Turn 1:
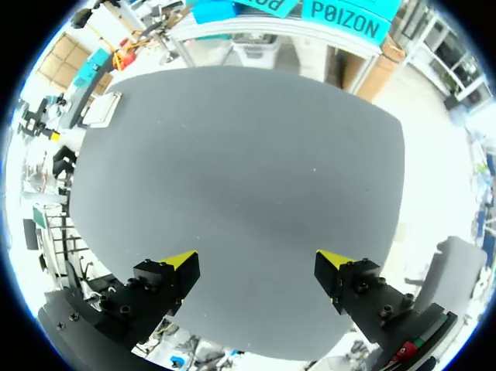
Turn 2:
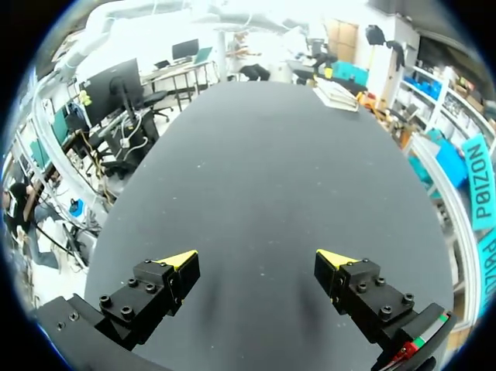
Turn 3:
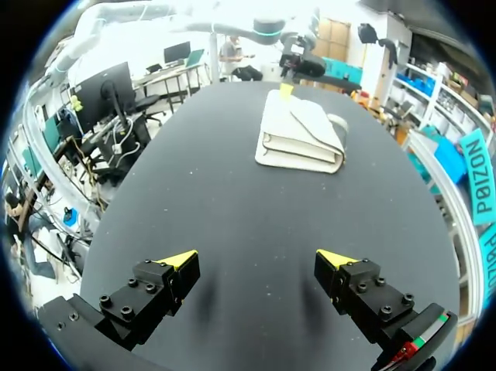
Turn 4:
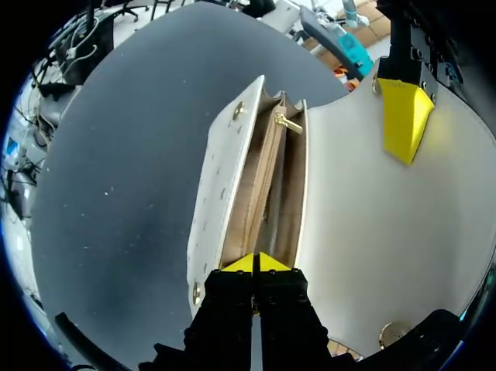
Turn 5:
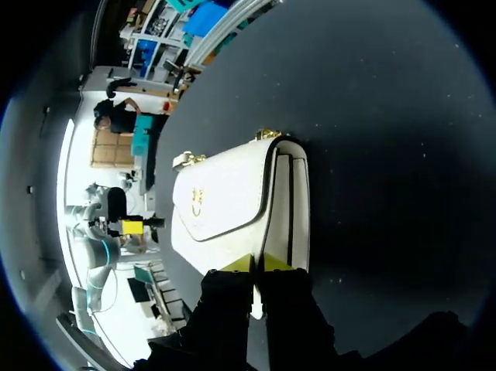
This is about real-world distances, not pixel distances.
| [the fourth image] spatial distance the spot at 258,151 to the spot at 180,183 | 0.11 m |
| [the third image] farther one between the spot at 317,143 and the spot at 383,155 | the spot at 383,155 |
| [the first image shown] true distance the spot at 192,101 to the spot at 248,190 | 0.26 m |
